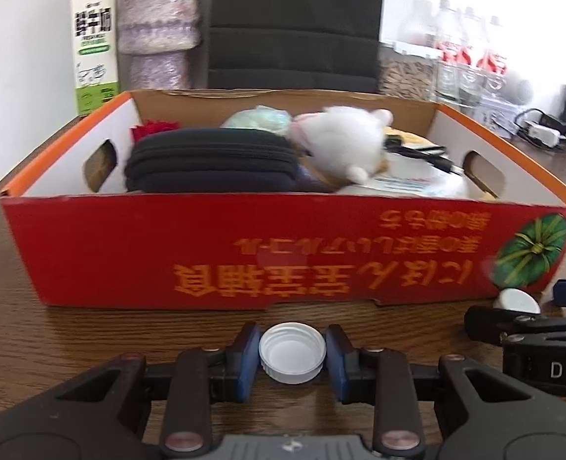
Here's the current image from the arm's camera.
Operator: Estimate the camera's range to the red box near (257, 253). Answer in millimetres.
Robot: About 163 millimetres from the camera.
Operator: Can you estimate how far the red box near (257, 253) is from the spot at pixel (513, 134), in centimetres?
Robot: Close to 61.1 centimetres.
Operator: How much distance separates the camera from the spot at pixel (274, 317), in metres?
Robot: 0.185 metres or so.
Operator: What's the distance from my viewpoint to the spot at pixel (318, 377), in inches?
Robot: Maybe 6.1 inches.
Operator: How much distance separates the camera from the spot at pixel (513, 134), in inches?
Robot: 22.0 inches from the camera.
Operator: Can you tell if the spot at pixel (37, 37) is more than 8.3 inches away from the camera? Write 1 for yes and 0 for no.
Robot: 1
